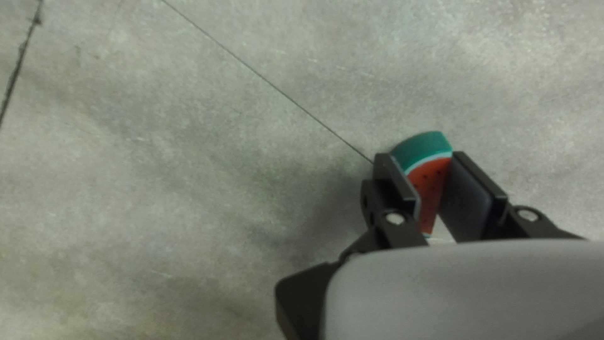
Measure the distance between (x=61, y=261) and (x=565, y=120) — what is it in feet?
0.98

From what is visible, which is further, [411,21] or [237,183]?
[237,183]

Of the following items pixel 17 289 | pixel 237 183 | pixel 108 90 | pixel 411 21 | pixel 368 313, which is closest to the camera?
pixel 368 313

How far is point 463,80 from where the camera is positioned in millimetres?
149

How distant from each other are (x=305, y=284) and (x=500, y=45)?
125mm

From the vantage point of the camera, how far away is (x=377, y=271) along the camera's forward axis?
77 mm

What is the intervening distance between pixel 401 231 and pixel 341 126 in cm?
6.9

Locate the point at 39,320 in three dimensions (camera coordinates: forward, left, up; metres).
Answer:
(0.260, 0.200, -0.114)

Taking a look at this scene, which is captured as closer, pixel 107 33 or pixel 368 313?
pixel 368 313

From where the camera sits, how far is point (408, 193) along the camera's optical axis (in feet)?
0.41

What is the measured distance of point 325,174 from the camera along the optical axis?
0.584 ft

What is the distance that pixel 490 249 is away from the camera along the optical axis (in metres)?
0.08

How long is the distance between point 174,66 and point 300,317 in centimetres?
11.9

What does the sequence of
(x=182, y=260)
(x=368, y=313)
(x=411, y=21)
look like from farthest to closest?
1. (x=182, y=260)
2. (x=411, y=21)
3. (x=368, y=313)

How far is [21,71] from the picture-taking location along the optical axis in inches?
6.14

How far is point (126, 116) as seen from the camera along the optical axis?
166 mm

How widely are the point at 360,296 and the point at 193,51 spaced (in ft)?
0.41

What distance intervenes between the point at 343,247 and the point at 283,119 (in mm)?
90

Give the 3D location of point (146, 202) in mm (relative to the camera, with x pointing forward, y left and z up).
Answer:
(194, 88, -17)

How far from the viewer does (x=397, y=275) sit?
75 mm

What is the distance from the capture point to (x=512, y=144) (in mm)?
165

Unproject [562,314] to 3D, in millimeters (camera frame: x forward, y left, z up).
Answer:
(66, -51, -28)

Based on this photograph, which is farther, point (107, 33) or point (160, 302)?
point (160, 302)
